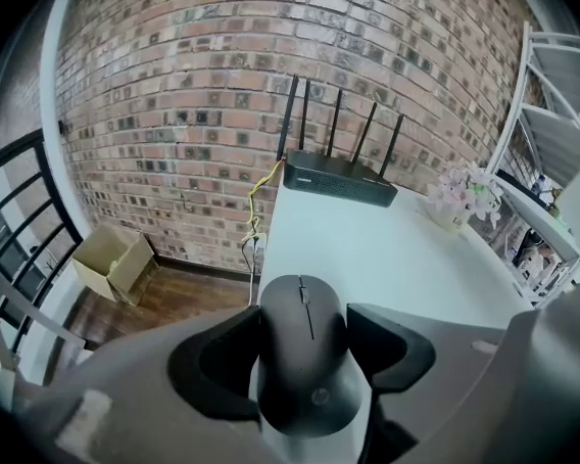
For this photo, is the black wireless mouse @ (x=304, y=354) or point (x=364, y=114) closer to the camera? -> The black wireless mouse @ (x=304, y=354)
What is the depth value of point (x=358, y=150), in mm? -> Around 390mm
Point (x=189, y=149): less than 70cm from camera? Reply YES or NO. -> YES
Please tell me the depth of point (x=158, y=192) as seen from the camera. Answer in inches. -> Around 22.1in
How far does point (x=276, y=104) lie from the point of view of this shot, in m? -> Around 0.375m
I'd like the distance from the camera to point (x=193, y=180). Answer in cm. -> Around 53.2cm
